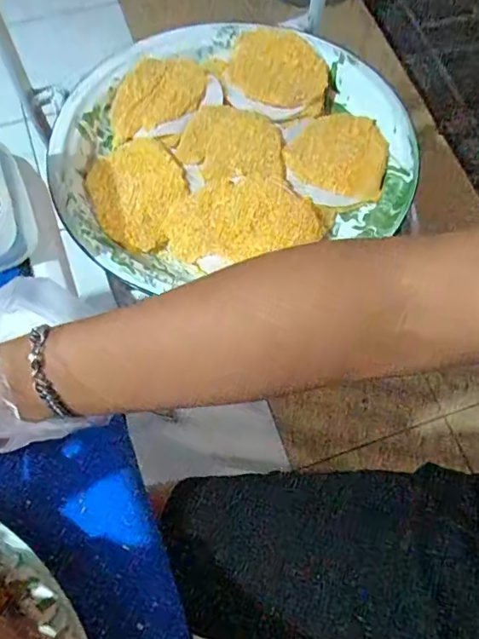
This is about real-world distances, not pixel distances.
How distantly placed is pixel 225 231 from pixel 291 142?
0.456 ft

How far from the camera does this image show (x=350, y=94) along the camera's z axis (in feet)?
1.928

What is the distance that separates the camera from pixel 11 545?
1.114ft

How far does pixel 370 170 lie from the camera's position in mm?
534

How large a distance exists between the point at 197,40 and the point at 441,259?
0.503 metres

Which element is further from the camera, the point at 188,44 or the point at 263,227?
the point at 188,44

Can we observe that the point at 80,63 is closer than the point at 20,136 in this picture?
No

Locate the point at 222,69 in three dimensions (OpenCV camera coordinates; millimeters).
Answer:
(-21, -298, 604)

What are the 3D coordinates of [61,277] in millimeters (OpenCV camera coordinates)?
(-160, -38, 458)

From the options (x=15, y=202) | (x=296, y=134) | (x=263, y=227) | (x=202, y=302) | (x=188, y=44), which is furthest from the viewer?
(x=188, y=44)

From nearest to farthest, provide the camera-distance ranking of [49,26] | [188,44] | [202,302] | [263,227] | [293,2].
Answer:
[202,302] < [263,227] < [188,44] < [293,2] < [49,26]

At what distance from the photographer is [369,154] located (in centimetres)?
54.3

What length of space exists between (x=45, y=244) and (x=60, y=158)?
0.389 ft

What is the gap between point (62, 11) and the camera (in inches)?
53.56

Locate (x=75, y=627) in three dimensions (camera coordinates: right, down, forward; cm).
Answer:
(-10.5, 19.7, 32.4)

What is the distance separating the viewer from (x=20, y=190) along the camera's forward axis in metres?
0.464

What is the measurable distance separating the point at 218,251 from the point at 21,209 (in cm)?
18.4

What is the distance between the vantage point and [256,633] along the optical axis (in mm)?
395

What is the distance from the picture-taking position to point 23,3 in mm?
1396

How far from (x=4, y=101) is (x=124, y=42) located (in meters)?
0.886

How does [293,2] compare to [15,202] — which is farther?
[293,2]

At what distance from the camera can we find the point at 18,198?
45.7 cm

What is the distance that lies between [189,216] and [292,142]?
14.8 cm
